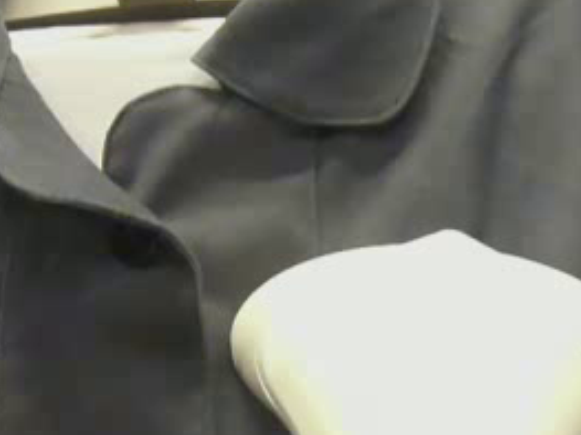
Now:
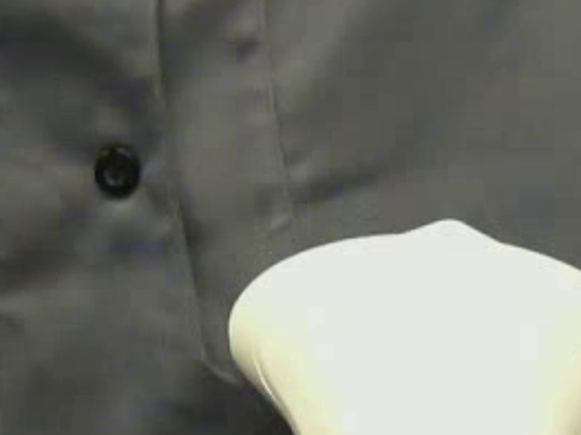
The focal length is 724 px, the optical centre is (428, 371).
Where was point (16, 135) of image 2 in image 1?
out of view
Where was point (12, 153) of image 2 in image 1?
out of view
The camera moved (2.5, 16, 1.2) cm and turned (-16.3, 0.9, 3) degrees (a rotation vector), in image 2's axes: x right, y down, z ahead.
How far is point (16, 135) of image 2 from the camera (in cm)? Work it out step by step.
Same point in image 1: out of view, so can't triangulate
Depth by eye: about 19.0 cm
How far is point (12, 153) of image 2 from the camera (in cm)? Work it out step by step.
Same point in image 1: out of view, so can't triangulate
Depth by eye: about 19.2 cm
